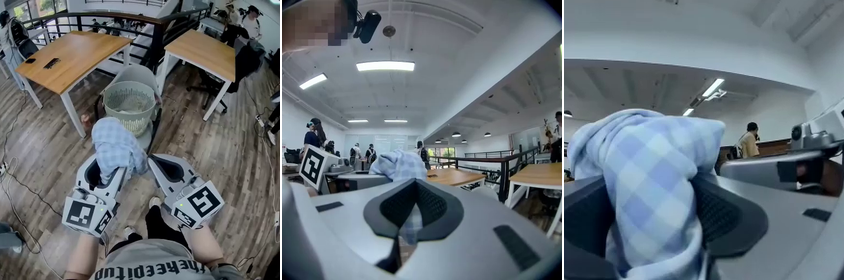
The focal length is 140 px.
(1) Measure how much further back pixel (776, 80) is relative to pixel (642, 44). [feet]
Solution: 2.3 feet
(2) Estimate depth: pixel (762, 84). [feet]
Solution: 7.4 feet
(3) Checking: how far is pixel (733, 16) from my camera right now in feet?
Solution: 6.8 feet
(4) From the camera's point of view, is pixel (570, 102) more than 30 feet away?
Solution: No
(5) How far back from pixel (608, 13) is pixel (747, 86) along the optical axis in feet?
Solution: 10.5 feet
